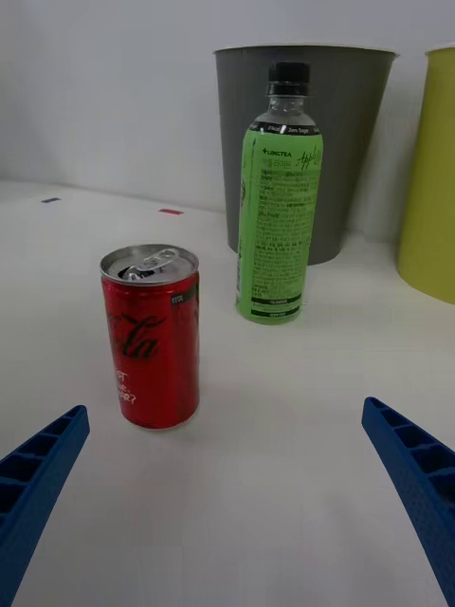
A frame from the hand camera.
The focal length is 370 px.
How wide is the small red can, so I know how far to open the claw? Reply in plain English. 4.8 cm
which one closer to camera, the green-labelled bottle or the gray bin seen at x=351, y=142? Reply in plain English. The green-labelled bottle is closer to the camera.
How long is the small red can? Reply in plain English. It measures roughly 11.0 cm.
